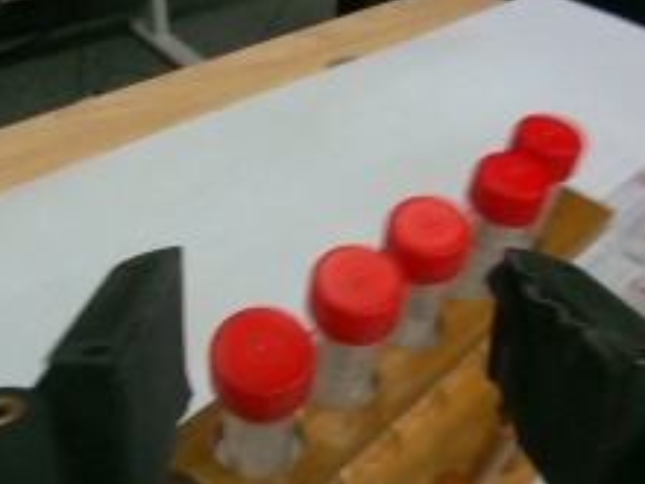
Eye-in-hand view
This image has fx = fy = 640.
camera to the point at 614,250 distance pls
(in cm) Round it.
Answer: 33 cm
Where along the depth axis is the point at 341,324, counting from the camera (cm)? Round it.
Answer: 13 cm
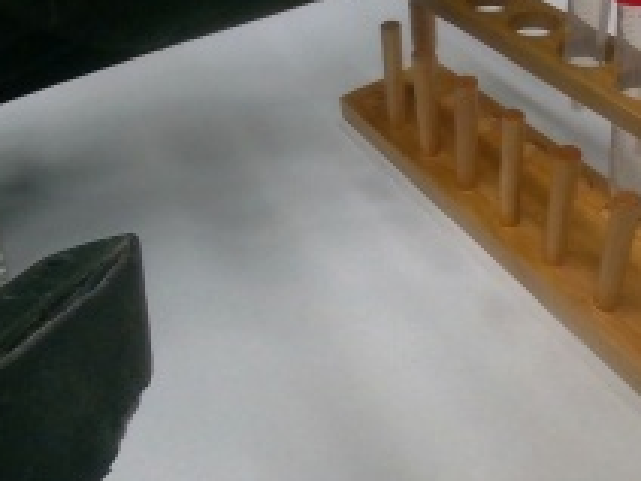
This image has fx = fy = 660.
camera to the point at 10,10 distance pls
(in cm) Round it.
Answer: 26 cm
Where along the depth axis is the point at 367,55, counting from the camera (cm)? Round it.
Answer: 44 cm
